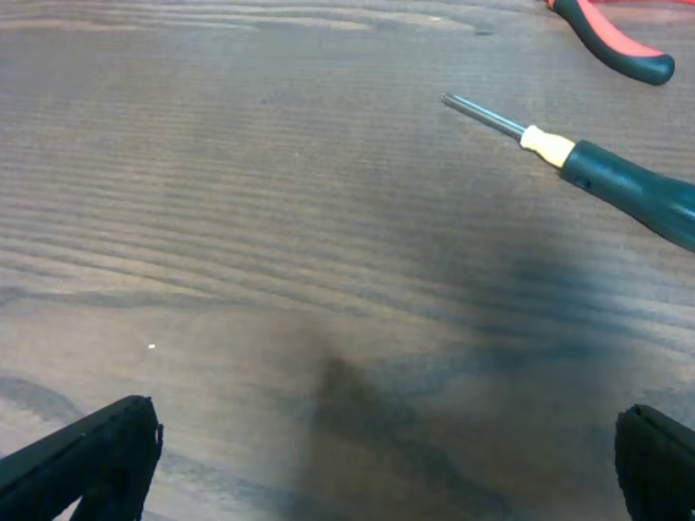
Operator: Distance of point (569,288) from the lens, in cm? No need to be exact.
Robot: 18
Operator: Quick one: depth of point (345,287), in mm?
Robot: 202
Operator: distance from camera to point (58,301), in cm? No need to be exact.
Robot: 23
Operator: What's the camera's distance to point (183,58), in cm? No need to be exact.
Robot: 30
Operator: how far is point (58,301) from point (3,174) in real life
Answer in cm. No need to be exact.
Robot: 10
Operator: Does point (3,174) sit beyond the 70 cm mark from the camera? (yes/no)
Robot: no
